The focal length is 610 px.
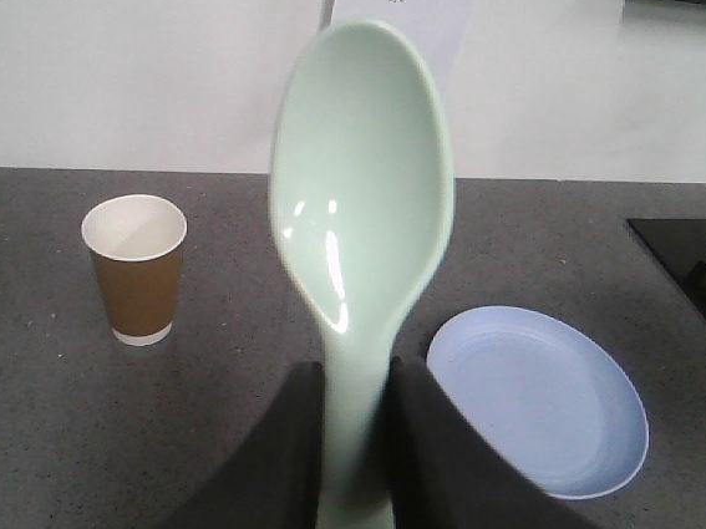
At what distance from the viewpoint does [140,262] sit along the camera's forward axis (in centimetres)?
51.3

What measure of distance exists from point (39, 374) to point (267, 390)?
20.7cm

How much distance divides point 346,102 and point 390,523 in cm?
8.5

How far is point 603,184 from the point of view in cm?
98.5

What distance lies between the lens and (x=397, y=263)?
123 millimetres

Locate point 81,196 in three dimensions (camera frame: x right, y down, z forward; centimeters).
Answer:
(-33.6, -8.5, 75.5)

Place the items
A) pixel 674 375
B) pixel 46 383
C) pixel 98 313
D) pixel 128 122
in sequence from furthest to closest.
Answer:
pixel 128 122, pixel 674 375, pixel 98 313, pixel 46 383

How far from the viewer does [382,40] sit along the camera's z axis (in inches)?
5.12

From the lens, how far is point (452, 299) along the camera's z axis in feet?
2.38

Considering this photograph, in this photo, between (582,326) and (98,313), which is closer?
(98,313)

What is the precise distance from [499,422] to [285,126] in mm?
526

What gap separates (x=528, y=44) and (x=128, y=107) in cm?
51.7

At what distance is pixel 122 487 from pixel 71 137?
0.46 metres

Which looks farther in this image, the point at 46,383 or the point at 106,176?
the point at 106,176

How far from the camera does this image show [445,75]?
2.610 feet

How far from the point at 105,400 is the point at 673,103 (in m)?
0.86

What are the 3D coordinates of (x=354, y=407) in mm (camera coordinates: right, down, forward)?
(0, 26, 112)

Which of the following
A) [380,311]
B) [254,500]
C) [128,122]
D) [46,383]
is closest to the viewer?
[254,500]

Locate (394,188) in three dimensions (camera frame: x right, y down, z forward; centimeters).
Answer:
(0.9, -1.6, 12.8)

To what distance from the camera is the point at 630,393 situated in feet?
2.06

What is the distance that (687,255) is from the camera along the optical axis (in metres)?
0.86

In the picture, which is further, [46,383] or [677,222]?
[677,222]

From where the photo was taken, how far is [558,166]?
0.95 m
